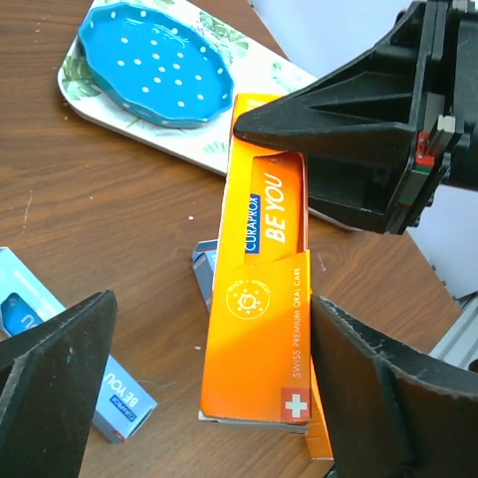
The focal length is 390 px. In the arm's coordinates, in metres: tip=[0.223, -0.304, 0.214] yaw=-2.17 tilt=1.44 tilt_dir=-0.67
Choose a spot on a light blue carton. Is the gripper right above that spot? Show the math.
Light blue carton: at (2, 286)
Going straight down, the gripper lands at: (210, 306)
Offset right in the image ≈ -0.083 m
Offset up in the image ≈ 0.061 m
Image right, in the arm's axes = (cos(yaw), sin(yaw)) = (cos(-2.17), sin(-2.17)) = (-0.564, -0.826)
Image up, in the arm's axes = (-sin(yaw), cos(yaw)) = (0.826, -0.564)
Move = offset right · image right + offset up · image up = -0.083 · (-0.564, -0.826) + 0.061 · (0.826, -0.564) = (0.097, 0.034) m
Goal = tip + move = (0.223, -0.304) + (0.097, 0.034) = (0.320, -0.270) m
Length of the move = √(0.097² + 0.034²) = 0.103 m
Lined up (within 0.02 m)? 0.103 ≥ 0.02, so no
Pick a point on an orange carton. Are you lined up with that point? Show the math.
Orange carton: at (257, 378)
Going straight down, the gripper lands at: (210, 306)
Offset right in the image ≈ 0.011 m
Offset up in the image ≈ -0.029 m
Image right, in the arm's axes = (cos(yaw), sin(yaw)) = (cos(-2.17), sin(-2.17)) = (-0.564, -0.826)
Image up, in the arm's axes = (-sin(yaw), cos(yaw)) = (0.826, -0.564)
Move = offset right · image right + offset up · image up = 0.011 · (-0.564, -0.826) + (-0.029) · (0.826, -0.564) = (-0.030, 0.007) m
Goal = tip + move = (0.223, -0.304) + (-0.030, 0.007) = (0.193, -0.297) m
Length of the move = √((-0.030)² + 0.007²) = 0.031 m
Lined up (within 0.02 m)? 0.031 ≥ 0.02, so no
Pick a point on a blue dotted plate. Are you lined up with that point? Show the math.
Blue dotted plate: at (155, 67)
Going straight down, the gripper lands at: (210, 306)
Offset right in the image ≈ -0.004 m
Offset up in the image ≈ 0.386 m
Image right, in the arm's axes = (cos(yaw), sin(yaw)) = (cos(-2.17), sin(-2.17)) = (-0.564, -0.826)
Image up, in the arm's axes = (-sin(yaw), cos(yaw)) = (0.826, -0.564)
Move = offset right · image right + offset up · image up = -0.004 · (-0.564, -0.826) + 0.386 · (0.826, -0.564) = (0.321, -0.214) m
Goal = tip + move = (0.223, -0.304) + (0.321, -0.214) = (0.544, -0.518) m
Length of the move = √(0.321² + (-0.214)²) = 0.386 m
Lined up (within 0.02 m)? 0.386 ≥ 0.02, so no
